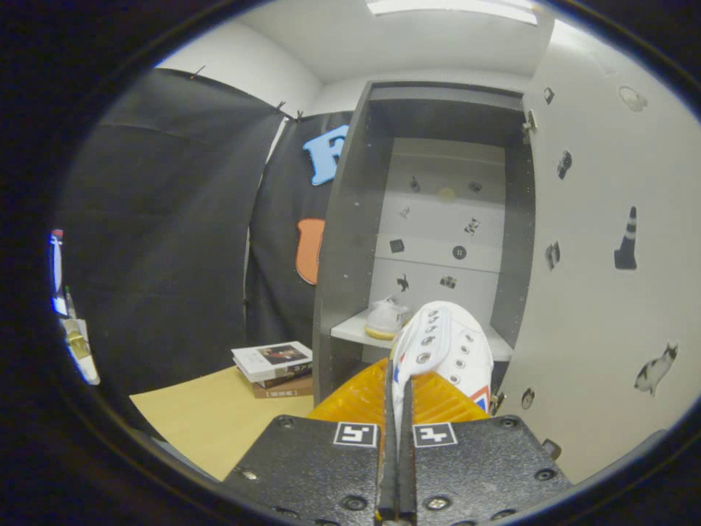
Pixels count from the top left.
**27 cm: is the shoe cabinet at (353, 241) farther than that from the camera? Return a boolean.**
True

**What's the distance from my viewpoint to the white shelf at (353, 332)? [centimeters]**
43.9

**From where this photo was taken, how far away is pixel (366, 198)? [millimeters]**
549

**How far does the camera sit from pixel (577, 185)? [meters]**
0.165

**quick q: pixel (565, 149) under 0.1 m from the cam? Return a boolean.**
False

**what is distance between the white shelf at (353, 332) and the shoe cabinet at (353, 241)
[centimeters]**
21.9

